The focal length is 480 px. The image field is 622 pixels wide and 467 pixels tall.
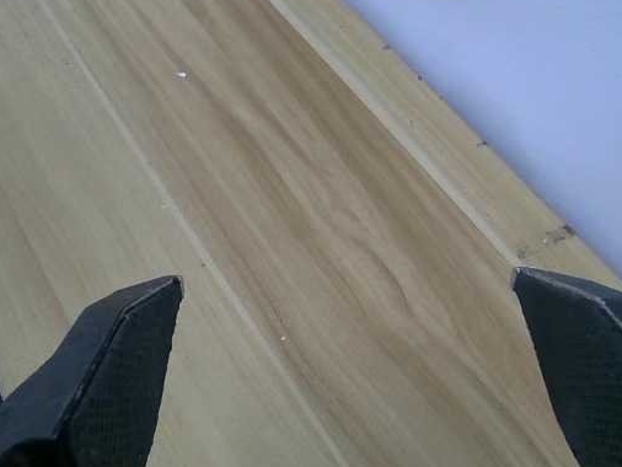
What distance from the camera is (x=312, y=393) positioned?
21.0 centimetres

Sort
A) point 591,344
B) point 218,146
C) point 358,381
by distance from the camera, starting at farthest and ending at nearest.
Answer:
point 218,146 → point 358,381 → point 591,344

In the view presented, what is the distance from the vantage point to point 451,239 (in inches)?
10.65

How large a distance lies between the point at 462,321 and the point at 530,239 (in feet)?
0.256

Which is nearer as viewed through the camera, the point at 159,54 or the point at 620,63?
the point at 620,63

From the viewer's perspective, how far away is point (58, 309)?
8.24 inches

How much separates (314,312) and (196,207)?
83 millimetres

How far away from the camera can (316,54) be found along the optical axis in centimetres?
33.5

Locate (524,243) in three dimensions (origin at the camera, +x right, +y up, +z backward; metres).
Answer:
(0.124, -0.006, -0.279)

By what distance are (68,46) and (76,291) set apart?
16.8 centimetres

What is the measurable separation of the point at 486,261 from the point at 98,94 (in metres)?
0.242

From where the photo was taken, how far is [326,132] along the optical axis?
298 millimetres

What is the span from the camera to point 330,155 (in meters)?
0.289

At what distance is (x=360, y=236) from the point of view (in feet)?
0.856

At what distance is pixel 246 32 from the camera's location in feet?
1.091

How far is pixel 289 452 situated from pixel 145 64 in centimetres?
24.0

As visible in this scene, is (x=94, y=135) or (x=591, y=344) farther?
(x=94, y=135)

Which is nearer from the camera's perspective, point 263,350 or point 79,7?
point 263,350

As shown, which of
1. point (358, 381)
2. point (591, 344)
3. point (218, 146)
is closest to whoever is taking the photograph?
point (591, 344)

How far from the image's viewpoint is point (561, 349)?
0.084 m

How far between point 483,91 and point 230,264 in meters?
0.210

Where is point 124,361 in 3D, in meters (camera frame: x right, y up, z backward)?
(-0.028, -0.019, -0.072)

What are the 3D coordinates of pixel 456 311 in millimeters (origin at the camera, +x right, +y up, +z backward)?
(74, -40, -244)
